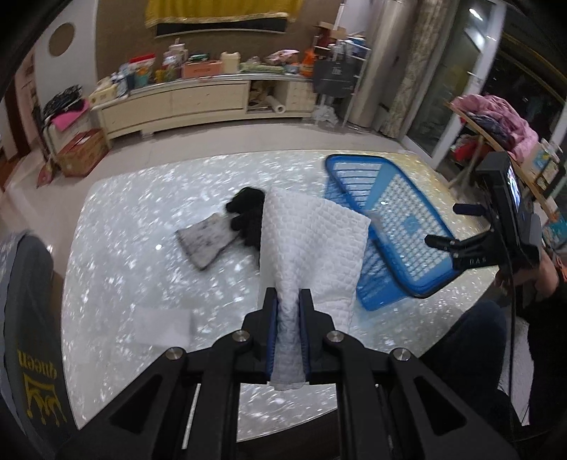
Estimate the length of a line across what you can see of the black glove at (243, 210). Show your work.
Actual size ≈ 9.2 cm
Endpoints: (241, 238), (246, 186)
Size in pixels = √((246 - 241)² + (238 - 186)²) = 52 px
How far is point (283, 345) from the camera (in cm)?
10.7
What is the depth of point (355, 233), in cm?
12.4
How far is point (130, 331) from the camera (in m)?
0.24
